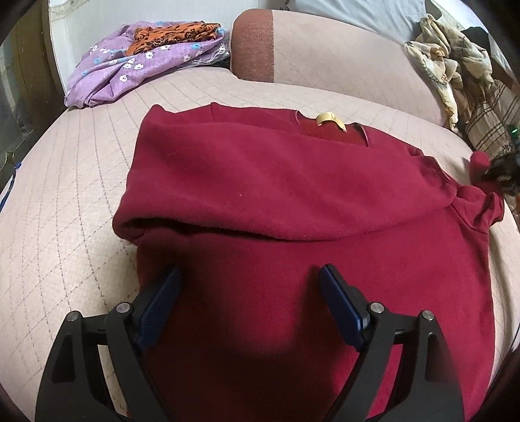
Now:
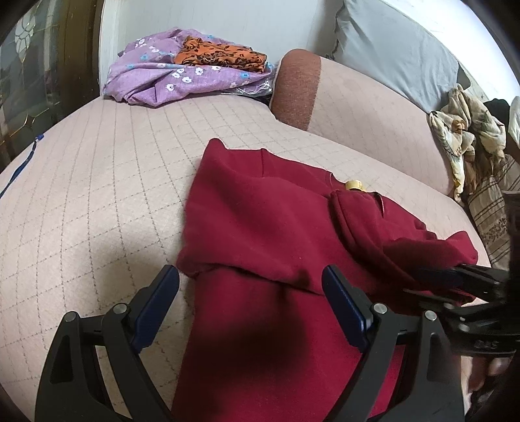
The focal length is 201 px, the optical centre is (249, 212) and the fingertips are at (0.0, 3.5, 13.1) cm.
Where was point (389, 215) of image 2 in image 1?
[375, 143]
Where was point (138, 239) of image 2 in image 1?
[95, 221]
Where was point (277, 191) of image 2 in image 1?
[222, 133]
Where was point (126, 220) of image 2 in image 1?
[86, 207]
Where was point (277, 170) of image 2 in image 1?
[230, 118]
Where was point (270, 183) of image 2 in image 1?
[212, 128]
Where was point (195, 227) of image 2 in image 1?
[127, 190]
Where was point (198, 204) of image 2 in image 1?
[135, 168]
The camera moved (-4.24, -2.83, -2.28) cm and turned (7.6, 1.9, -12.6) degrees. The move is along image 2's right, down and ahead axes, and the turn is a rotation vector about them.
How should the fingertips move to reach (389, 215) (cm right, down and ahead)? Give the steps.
In image 1: (375, 143)
Lens distortion: too large to triangulate
Depth by eye ≈ 24.9 cm
Right of the camera ≈ 21.1 cm
Down from the camera ≈ 0.4 cm
From the fingertips = (right, down, depth) - fingertips = (21.1, 0.4, 24.9) - (0.0, 3.5, 13.1) = (21.1, -3.1, 11.8) cm
Would the fingertips close on that exact spot? no
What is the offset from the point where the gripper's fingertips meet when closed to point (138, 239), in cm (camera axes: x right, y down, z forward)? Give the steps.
In image 1: (95, 221)
Lens distortion: too large to triangulate
Depth by eye ≈ 15.4 cm
Right of the camera ≈ -9.7 cm
Down from the camera ≈ 2.4 cm
From the fingertips = (right, down, depth) - fingertips = (-9.7, 2.4, 15.4) - (0.0, 3.5, 13.1) = (-9.7, -1.1, 2.3) cm
Would the fingertips close on that exact spot? no
